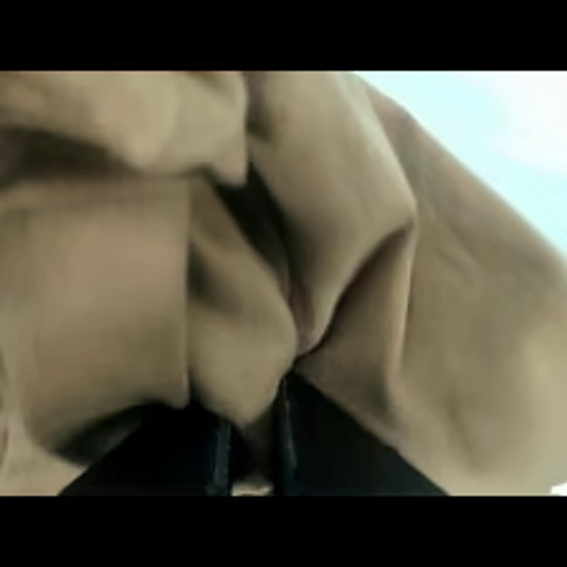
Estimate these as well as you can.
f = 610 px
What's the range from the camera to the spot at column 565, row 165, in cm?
Around 16.8 centimeters.

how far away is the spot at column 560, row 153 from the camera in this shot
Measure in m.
Around 0.166 meters.

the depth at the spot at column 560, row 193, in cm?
Around 17.2 centimeters.

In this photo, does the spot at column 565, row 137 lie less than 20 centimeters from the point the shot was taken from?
Yes.

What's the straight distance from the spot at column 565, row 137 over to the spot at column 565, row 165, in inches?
Around 0.3 inches.

